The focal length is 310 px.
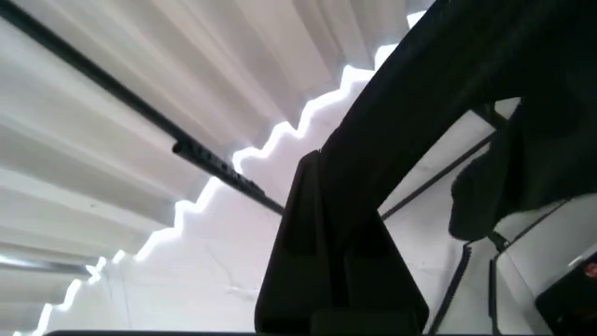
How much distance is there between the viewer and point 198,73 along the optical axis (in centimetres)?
102.2

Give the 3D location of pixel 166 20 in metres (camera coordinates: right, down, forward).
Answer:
(-0.368, -0.425, 0.856)

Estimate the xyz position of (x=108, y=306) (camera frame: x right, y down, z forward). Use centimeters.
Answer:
(-84.2, 61.9, 134.9)

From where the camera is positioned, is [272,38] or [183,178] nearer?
[272,38]

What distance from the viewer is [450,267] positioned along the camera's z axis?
2.947ft

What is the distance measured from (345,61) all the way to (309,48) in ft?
0.750

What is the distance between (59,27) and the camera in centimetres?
74.4

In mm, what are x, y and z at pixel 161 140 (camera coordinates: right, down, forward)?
(-493, -105, 1112)

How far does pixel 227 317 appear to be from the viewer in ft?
3.664

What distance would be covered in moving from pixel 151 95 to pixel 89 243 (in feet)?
2.364

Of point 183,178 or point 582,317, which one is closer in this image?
point 582,317

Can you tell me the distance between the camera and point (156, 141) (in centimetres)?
110.9

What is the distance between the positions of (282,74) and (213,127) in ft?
1.144

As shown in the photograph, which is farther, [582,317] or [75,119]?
[75,119]

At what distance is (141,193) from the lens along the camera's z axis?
123.8cm

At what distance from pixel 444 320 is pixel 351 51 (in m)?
1.012

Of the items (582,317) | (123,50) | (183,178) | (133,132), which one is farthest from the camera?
(183,178)

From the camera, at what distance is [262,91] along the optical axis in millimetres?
1180

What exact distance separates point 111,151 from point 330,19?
92.2 centimetres

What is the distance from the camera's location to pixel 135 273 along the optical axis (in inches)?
53.45

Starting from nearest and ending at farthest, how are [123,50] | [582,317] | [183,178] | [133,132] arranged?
[582,317] → [123,50] → [133,132] → [183,178]

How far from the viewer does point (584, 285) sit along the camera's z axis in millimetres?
594

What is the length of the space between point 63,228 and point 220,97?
0.784 metres
